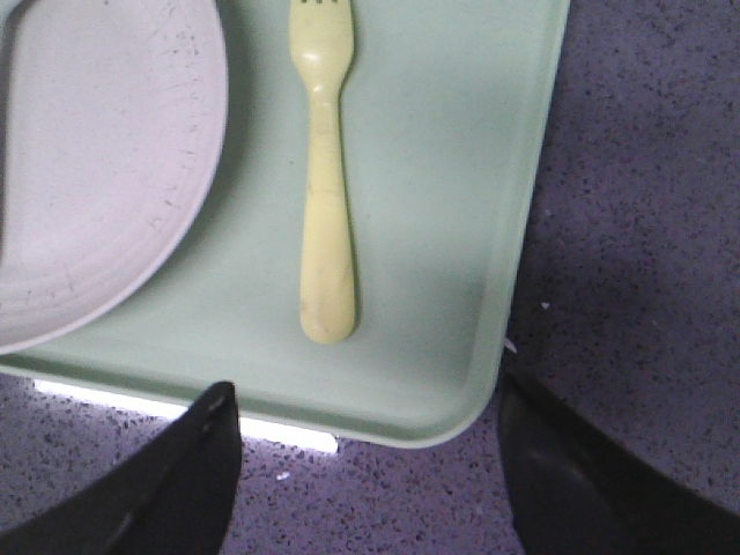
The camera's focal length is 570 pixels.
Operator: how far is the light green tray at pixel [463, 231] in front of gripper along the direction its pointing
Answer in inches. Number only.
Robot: 5
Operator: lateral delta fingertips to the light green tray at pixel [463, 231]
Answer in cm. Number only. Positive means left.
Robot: -4
